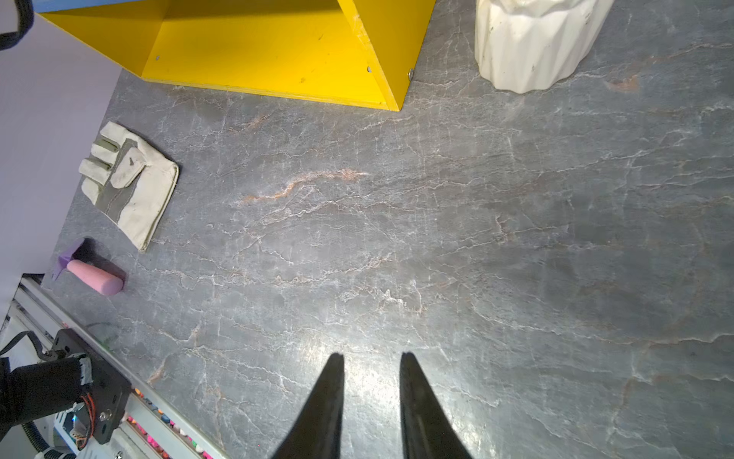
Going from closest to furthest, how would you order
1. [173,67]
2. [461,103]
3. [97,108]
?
[461,103], [173,67], [97,108]

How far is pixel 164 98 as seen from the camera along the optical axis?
1.411 feet

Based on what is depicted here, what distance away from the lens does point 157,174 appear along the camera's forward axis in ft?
1.256

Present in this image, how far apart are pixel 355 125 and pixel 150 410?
406 mm

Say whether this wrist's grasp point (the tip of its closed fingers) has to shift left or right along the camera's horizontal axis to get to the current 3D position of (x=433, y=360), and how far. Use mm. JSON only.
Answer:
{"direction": "right", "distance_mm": 53}

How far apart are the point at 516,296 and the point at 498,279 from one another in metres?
0.017

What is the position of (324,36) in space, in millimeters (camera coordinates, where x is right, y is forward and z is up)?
(-53, 307, 207)

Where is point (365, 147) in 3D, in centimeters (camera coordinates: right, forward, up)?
(-0.4, 27.3, 7.5)

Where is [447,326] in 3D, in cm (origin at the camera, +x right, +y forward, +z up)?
(6.5, 21.3, -8.0)

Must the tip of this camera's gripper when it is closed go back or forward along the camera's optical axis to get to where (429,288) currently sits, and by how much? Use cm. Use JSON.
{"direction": "forward", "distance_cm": 12.9}

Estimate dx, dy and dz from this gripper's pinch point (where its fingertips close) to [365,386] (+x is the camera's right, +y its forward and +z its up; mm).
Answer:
(-4, 132, -84)

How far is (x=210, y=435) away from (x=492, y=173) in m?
0.377

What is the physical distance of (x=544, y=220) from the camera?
20.3 cm

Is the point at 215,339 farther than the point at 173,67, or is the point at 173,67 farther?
the point at 173,67

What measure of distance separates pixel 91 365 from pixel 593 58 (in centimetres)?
66.3

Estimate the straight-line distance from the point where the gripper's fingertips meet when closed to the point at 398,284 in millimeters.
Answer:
141

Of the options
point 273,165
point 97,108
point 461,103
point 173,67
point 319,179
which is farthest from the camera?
point 97,108

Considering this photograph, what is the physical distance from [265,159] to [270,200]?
53 millimetres

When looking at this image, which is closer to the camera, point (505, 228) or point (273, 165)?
point (505, 228)

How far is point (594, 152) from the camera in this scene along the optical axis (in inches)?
7.84

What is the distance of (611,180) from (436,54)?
18.6 centimetres

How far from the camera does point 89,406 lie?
0.334m

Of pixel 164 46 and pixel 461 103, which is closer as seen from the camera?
pixel 461 103

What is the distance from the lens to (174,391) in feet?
0.997

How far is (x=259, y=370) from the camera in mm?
269

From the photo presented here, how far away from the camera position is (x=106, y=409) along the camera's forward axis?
12.90 inches

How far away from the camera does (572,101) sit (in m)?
0.211
